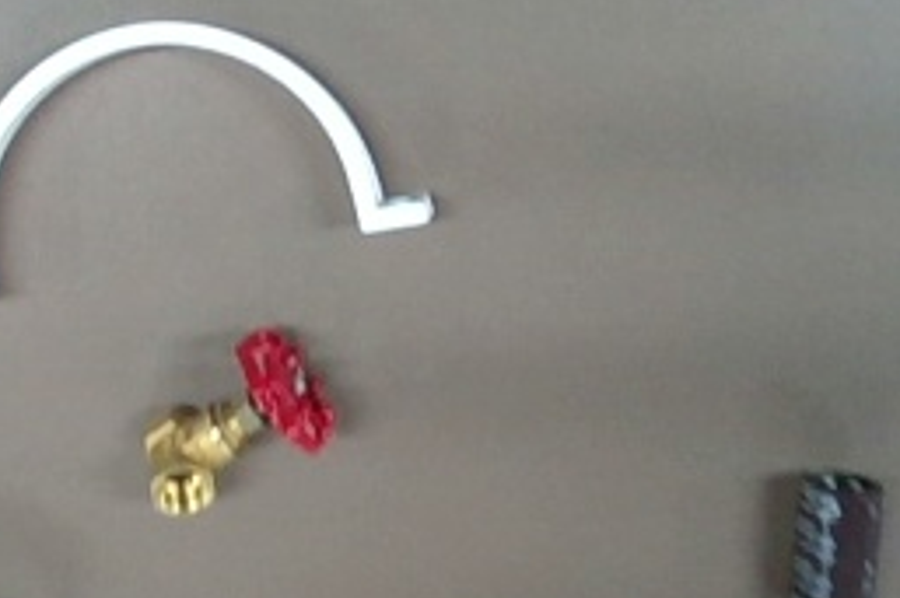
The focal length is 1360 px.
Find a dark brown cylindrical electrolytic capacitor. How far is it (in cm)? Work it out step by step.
Position in the image: (835, 508)
Endpoints: (792, 554), (875, 559)
Size in the image = √((875 - 792)² + (559 - 554)²) = 83 px
Real size ≈ 3.0 cm
Depth = focal length · real size / size in the image = 1360 · 3.0 / 83 = 49.2 cm
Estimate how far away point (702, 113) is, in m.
0.516
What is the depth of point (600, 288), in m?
0.530
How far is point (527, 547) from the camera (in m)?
0.551
